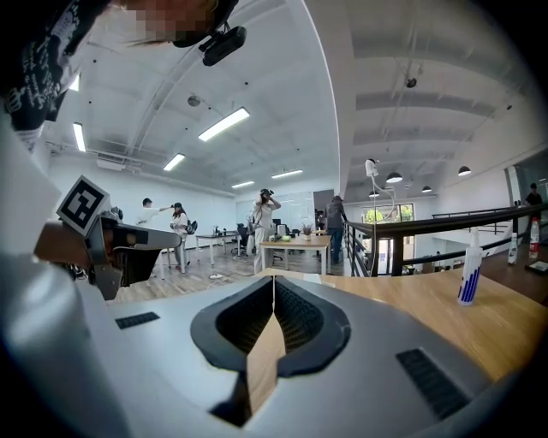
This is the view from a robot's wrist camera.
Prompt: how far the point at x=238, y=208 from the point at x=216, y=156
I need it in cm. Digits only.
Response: 272.2

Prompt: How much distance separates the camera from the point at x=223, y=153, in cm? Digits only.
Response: 433.0

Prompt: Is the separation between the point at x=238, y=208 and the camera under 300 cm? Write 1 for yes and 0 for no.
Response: 0

